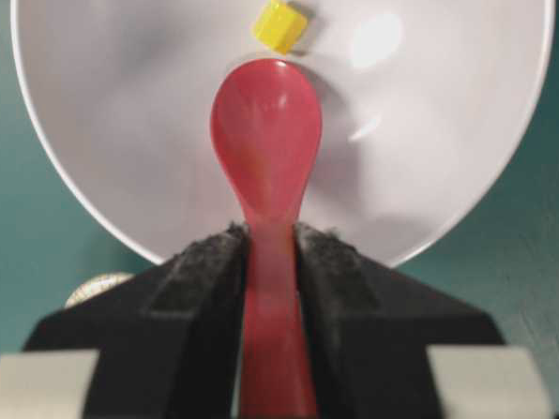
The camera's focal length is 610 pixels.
Prompt: Need depth of point column 354, row 241 from the camera.
Response: Looks like 19.0 centimetres.

Prompt: For this image, determine the depth of point column 105, row 199.
Response: I'd say 19.4 centimetres.

Prompt: What depth would a depth sensor at the camera report for point column 454, row 116?
Response: Maybe 18.9 centimetres.

